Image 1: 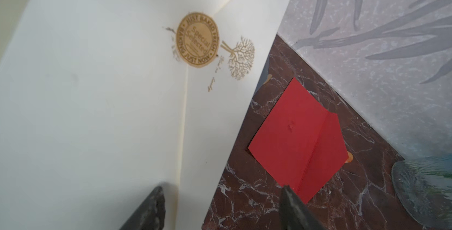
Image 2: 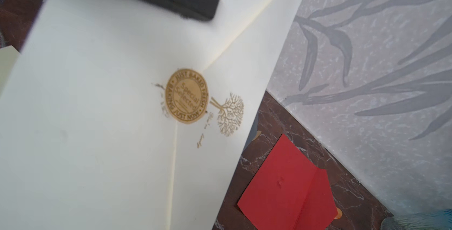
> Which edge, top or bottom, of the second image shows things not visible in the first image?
top
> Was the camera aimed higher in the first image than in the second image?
no
